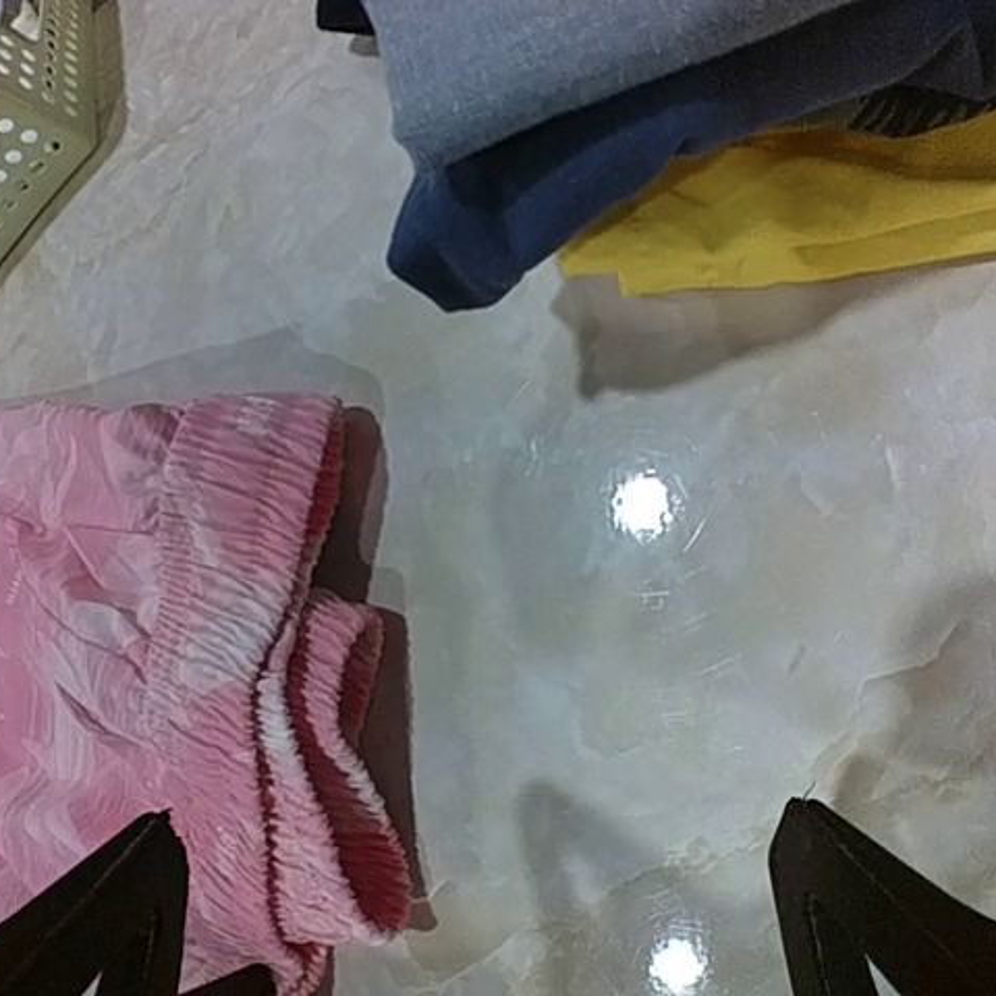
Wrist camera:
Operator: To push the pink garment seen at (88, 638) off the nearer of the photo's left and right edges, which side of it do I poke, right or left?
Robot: Right.
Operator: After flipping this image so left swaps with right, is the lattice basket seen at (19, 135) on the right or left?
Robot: Right.
